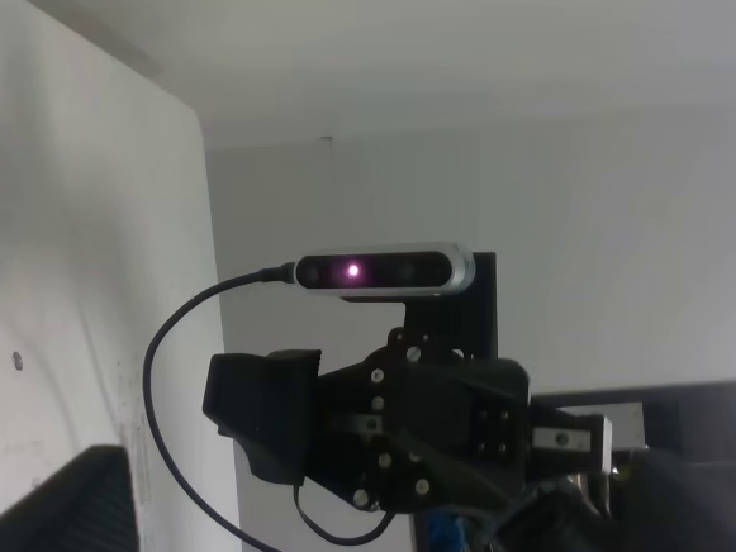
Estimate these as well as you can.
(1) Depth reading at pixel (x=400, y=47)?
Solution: Close to 72 cm.
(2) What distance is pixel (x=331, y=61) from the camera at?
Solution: Roughly 74 cm.
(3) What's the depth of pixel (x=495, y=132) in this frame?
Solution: 107 cm.
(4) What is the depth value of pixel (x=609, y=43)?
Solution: 76 cm or so.
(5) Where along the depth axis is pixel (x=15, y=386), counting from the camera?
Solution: About 39 cm.
